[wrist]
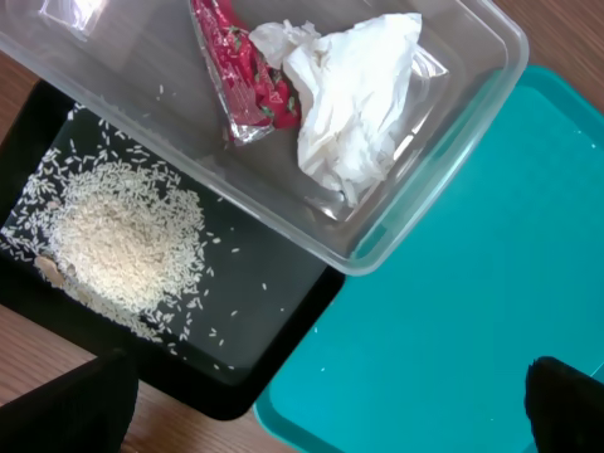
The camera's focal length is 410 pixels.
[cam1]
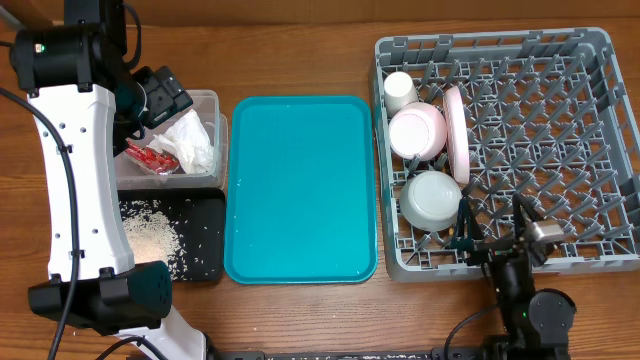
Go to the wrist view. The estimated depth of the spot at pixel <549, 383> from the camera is 3.3 inches.
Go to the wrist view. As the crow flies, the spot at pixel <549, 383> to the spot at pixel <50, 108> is 14.8 inches.
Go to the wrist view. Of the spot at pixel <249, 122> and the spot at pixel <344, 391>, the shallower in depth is the spot at pixel <249, 122>.
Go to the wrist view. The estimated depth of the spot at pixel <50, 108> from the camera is 13.2 inches.
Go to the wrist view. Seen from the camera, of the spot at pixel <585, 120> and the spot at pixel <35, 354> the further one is the spot at pixel <35, 354>.
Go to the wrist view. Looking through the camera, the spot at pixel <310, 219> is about 14.0 inches away.
